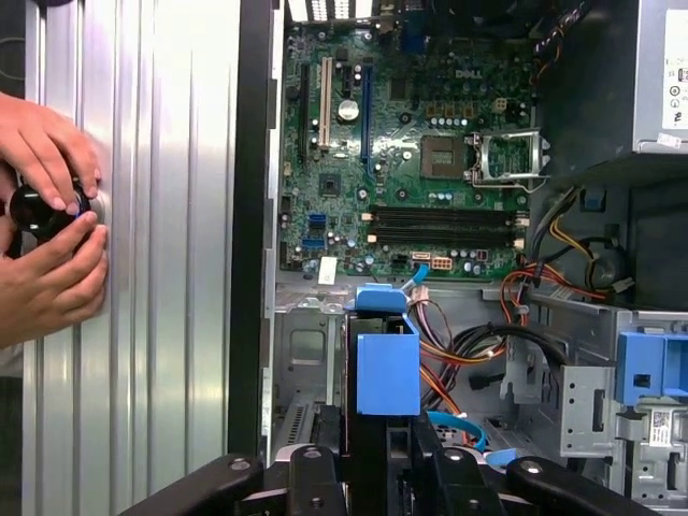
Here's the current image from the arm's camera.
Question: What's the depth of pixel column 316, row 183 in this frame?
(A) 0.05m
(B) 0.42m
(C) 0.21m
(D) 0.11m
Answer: B

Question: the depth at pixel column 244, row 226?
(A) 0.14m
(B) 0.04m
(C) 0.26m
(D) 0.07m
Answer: C

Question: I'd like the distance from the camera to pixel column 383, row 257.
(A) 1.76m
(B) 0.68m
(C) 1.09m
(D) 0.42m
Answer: D

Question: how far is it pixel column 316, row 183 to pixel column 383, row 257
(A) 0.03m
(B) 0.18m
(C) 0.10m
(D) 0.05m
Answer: C

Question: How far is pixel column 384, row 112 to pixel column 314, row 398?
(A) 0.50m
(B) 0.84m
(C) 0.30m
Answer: C

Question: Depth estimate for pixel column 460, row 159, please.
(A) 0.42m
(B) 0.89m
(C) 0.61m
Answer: A

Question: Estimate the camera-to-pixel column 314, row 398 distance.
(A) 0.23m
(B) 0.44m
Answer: B

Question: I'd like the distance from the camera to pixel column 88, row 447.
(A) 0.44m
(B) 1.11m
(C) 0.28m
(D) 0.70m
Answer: A

